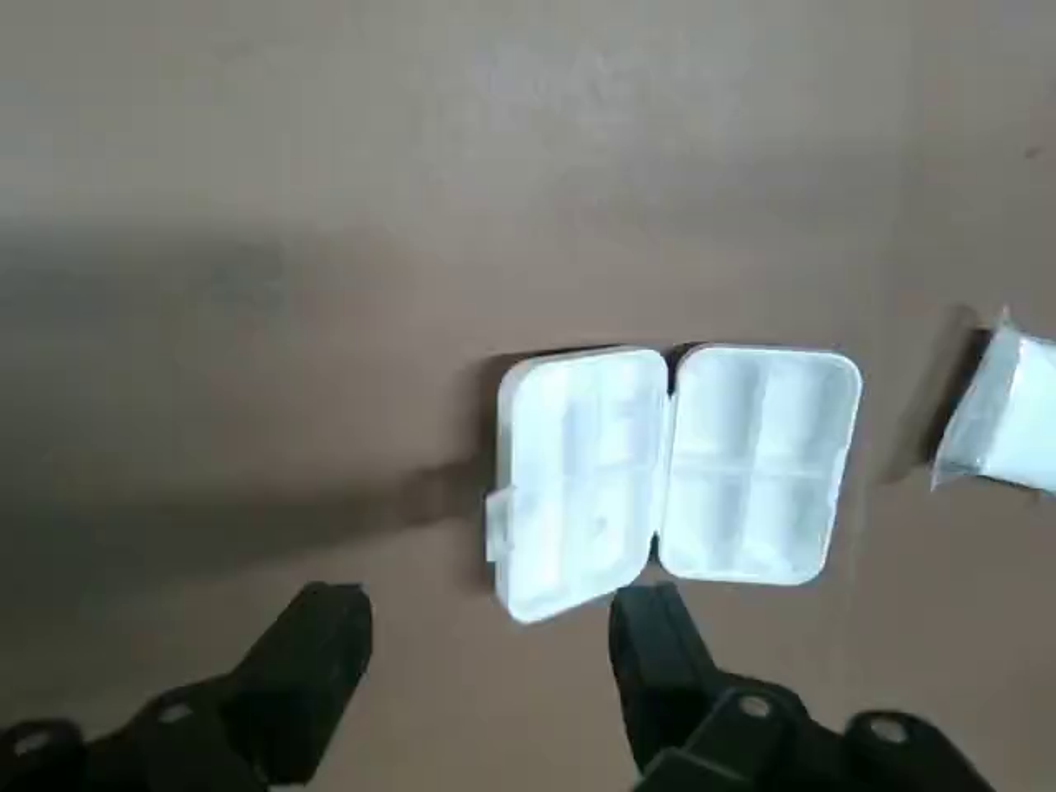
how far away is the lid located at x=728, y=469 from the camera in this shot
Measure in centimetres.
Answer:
That's 28.3 centimetres.
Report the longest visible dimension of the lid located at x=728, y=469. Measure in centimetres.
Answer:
I'd guess 15.4 centimetres.
